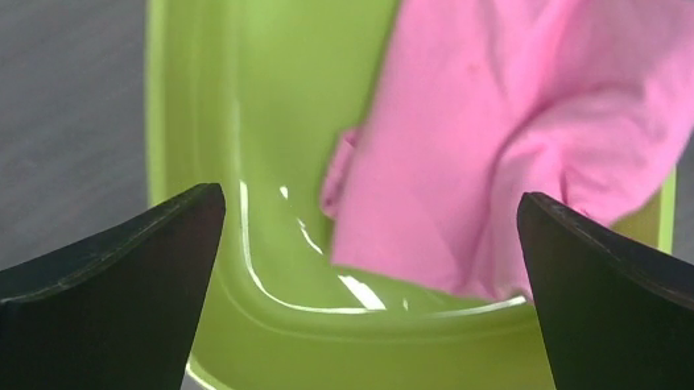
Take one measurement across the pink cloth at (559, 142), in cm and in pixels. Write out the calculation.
True size ≈ 17.4 cm
Edge pixels: (382, 69), (660, 184)
Apparent size = √((660 - 382)² + (184 - 69)²) = 301 px
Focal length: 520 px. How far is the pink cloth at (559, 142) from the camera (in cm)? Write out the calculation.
Depth = focal length × true size / apparent size = 520 × 17.4 / 301 = 30.1 cm
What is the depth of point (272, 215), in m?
0.344
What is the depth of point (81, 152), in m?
0.336
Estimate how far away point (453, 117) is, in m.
0.327
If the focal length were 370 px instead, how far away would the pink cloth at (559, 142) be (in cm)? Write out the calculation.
Depth = focal length × true size / apparent size = 370 × 17.4 / 301 = 21.4 cm
